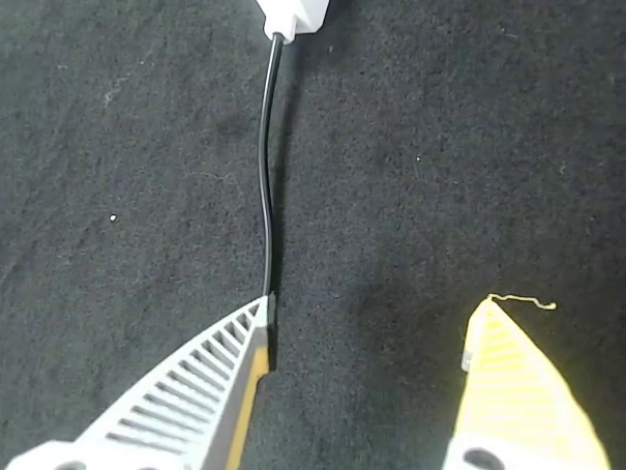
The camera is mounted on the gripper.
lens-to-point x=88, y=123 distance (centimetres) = 19.9
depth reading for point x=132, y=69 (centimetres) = 19.8
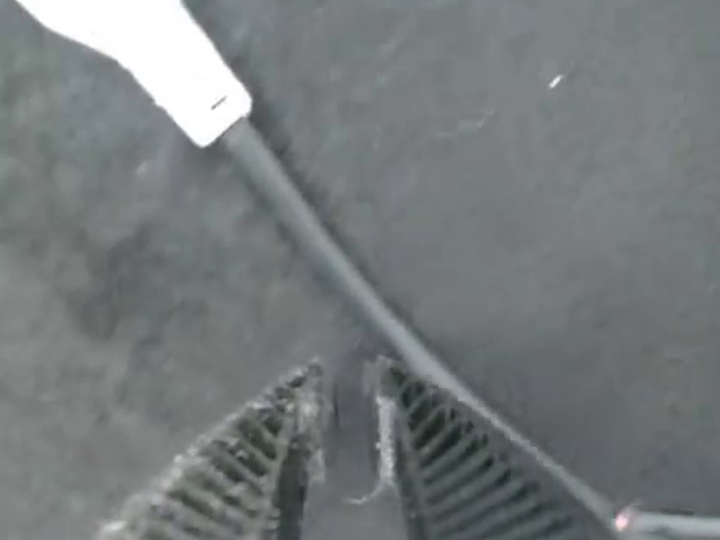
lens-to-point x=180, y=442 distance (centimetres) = 13.3
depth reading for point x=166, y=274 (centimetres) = 12.5
